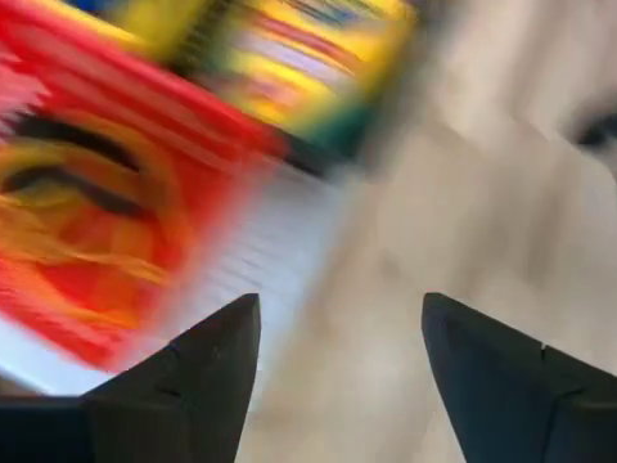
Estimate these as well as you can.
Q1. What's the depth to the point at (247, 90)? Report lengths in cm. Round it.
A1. Approximately 20 cm.

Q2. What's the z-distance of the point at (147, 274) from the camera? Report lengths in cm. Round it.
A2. Approximately 20 cm.

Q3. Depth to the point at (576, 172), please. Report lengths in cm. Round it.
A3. Approximately 40 cm.

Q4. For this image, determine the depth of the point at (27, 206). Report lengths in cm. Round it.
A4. Approximately 20 cm.

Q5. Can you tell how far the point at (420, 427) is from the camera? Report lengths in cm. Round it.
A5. Approximately 32 cm.

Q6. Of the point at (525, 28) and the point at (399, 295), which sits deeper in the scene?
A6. The point at (525, 28).

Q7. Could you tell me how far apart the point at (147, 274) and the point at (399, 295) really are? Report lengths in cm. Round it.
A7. Approximately 22 cm.

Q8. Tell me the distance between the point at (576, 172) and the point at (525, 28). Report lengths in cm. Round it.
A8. Approximately 17 cm.

